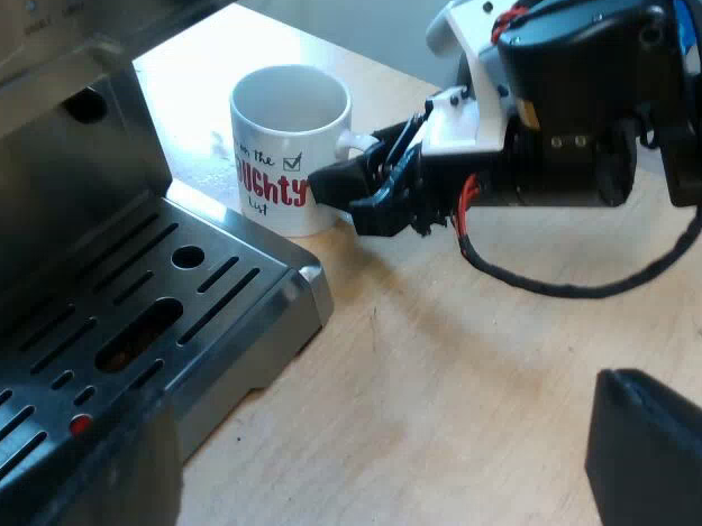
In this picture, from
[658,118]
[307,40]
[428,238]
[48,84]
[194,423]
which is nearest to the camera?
[48,84]

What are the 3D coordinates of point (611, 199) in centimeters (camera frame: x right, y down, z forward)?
(12.6, -3.1, 32.9)

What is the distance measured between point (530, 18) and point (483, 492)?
0.24 metres

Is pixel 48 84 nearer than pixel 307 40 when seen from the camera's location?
Yes

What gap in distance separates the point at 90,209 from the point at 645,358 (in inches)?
13.96

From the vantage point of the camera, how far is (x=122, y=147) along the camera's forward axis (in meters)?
0.40

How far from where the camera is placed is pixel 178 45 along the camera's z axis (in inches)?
25.89

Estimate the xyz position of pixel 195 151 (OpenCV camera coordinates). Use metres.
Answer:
(-0.124, -0.089, 0.553)

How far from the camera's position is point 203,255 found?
1.318 feet

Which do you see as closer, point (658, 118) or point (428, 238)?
point (658, 118)

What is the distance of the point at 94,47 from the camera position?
220 mm

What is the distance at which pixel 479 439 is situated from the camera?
0.39 metres

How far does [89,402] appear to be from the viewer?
334 mm

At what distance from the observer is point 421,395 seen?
0.41 metres

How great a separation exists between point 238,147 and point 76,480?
387 millimetres

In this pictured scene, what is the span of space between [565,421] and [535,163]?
6.43 inches

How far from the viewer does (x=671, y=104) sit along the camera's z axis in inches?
11.30

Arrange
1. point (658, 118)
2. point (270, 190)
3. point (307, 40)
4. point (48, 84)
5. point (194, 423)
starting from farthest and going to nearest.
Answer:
point (307, 40), point (270, 190), point (194, 423), point (658, 118), point (48, 84)

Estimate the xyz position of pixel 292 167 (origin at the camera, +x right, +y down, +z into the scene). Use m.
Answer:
(-0.038, -0.062, 0.442)

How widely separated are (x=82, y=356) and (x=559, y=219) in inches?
13.96

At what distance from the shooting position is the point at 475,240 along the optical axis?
50.4cm

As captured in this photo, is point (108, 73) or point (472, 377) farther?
point (472, 377)
